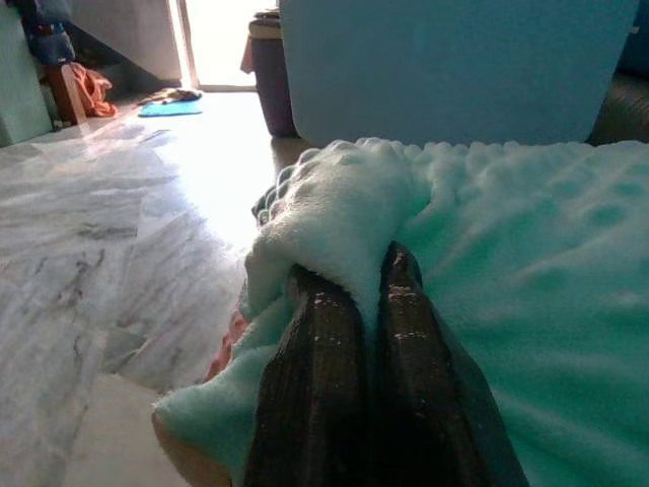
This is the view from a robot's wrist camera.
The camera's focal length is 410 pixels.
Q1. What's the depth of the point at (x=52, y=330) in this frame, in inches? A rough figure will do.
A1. 35

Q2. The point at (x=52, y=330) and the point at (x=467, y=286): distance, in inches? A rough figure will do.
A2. 40

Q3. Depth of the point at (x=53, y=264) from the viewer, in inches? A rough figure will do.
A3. 43

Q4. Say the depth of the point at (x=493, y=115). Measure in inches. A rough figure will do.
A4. 18

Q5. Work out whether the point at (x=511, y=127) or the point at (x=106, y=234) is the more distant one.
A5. point at (x=106, y=234)

